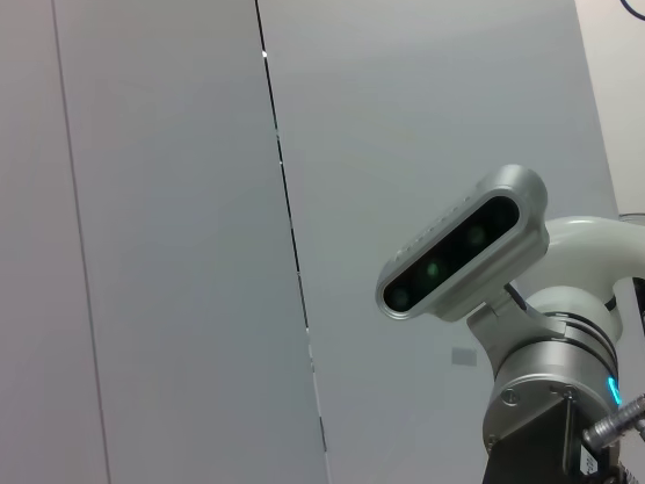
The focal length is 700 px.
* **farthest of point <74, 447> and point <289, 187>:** point <289, 187>
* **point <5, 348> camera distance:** 48.8 centimetres
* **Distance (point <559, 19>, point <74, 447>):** 69.6 centimetres
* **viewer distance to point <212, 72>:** 83.4 centimetres
